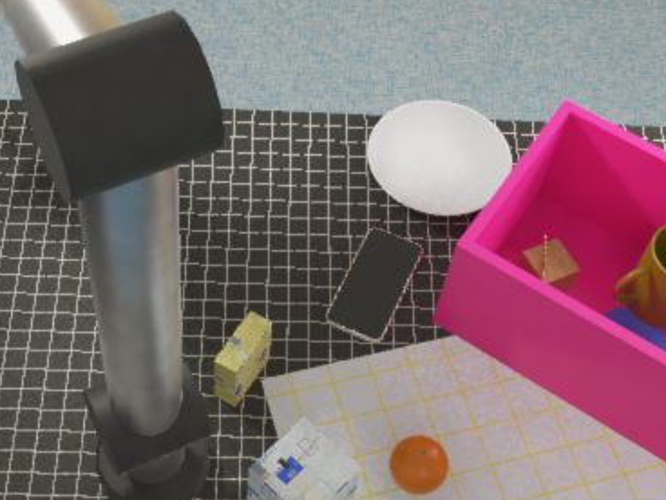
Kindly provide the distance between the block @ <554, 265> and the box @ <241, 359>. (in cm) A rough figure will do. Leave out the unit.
41
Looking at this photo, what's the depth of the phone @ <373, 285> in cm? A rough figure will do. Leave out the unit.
139
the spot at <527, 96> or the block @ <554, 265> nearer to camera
block @ <554, 265>
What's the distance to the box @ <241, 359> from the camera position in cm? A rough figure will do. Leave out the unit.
123
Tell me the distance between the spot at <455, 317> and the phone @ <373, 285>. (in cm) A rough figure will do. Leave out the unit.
11
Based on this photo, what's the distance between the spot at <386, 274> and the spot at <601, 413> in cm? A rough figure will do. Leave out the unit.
30
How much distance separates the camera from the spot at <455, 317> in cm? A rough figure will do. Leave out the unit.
134
